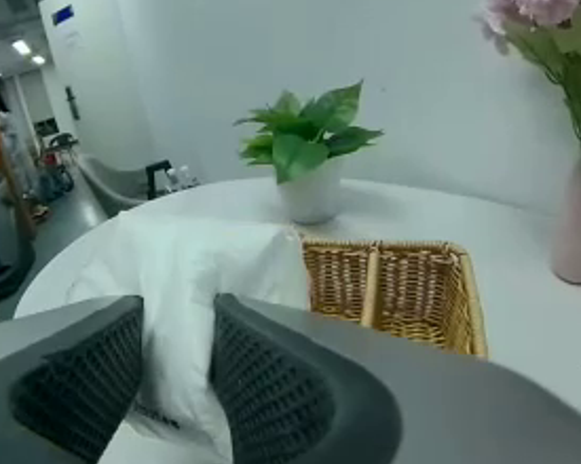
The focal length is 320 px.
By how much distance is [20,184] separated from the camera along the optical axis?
7.380ft

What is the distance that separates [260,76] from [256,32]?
12.6 cm

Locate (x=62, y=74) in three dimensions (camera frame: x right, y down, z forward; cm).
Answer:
(-214.3, -145.1, 226.3)

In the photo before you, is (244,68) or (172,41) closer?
(244,68)

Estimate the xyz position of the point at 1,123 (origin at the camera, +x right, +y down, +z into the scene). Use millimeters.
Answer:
(-2533, -845, 1947)

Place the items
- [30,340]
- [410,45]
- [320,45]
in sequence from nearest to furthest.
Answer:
1. [30,340]
2. [410,45]
3. [320,45]

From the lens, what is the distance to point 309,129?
0.433 m

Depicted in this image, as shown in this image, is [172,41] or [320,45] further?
[172,41]

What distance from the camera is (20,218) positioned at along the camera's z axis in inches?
76.40

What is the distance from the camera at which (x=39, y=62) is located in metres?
2.584

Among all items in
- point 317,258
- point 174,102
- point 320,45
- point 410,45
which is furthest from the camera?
point 174,102

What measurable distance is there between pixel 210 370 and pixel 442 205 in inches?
18.56

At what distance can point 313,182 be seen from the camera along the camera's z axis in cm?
46.8

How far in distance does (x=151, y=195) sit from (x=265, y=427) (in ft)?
4.827

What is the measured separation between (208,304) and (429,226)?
413mm

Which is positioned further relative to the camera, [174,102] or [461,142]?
[174,102]

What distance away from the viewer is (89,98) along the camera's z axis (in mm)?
2363

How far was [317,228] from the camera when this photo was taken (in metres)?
0.500

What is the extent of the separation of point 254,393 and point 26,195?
3399mm

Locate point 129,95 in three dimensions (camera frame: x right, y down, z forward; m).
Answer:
(-1.345, -1.145, 2.325)

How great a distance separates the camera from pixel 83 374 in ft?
0.243

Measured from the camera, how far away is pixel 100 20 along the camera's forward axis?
1965 mm

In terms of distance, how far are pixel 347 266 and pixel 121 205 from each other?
89.9 centimetres
